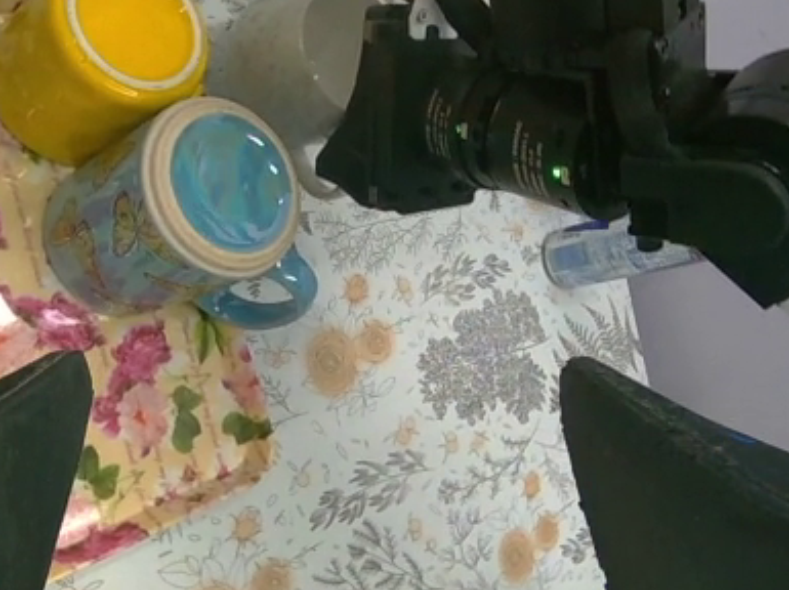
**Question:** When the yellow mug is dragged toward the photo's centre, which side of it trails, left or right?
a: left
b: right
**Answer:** a

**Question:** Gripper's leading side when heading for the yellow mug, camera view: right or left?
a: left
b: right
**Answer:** a

